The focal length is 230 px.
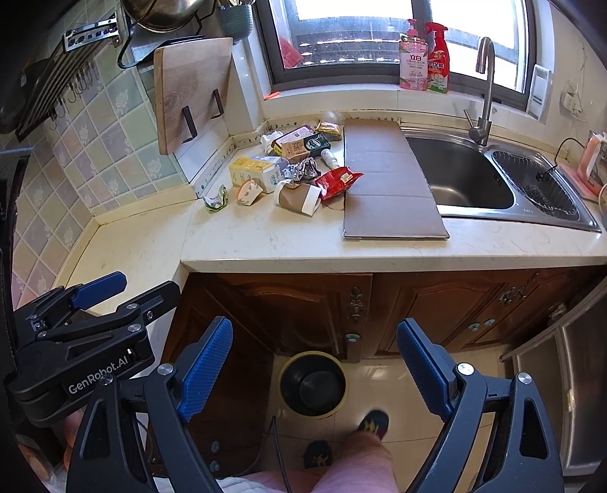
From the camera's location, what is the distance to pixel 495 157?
1.681 feet

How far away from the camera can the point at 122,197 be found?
0.513m

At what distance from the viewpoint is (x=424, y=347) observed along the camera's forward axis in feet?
0.282

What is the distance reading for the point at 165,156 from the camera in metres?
0.427

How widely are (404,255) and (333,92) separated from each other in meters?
0.586

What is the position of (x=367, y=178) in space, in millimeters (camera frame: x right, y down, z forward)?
(111, -157, 442)

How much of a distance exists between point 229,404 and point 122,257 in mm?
506

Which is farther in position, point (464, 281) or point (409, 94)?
point (409, 94)

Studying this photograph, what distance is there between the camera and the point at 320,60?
0.650m

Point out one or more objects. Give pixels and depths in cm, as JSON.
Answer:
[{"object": "dark wooden cabinet doors", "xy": [304, 303], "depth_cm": 49.0}, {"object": "small green wrapper", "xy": [216, 198], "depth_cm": 48.5}, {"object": "red snack wrapper", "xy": [338, 182], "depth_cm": 40.8}, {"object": "crushed brown paper cup", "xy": [298, 199], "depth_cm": 40.6}, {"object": "trash", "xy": [288, 175], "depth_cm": 45.9}, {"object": "pale countertop", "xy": [266, 235], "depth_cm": 39.6}]

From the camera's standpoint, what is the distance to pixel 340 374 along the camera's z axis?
78.3 cm

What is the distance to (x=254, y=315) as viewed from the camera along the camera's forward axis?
59.1cm

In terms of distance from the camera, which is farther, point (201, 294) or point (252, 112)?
point (252, 112)

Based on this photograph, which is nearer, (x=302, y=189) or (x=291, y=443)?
(x=302, y=189)

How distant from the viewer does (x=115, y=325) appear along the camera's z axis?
0.088 metres

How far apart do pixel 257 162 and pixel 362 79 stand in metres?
0.554

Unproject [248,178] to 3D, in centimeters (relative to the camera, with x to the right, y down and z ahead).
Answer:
(-13.0, -16.8, 46.8)

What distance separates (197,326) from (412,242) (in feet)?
1.483
